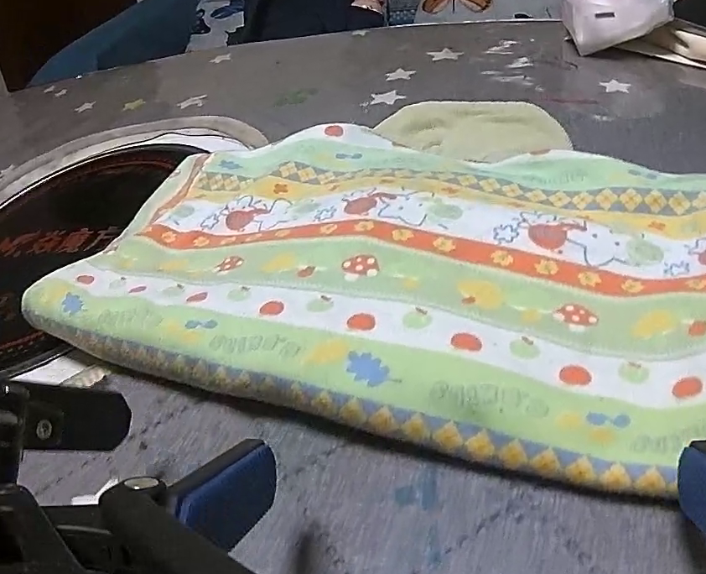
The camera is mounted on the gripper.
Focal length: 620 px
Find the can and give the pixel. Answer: I can't answer that: there isn't a can in the photo.
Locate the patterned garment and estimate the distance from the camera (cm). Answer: (x=443, y=319), 20cm
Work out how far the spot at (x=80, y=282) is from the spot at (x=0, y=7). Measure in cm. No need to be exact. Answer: 282cm.
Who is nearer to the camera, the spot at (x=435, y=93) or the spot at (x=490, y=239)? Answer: The spot at (x=490, y=239).
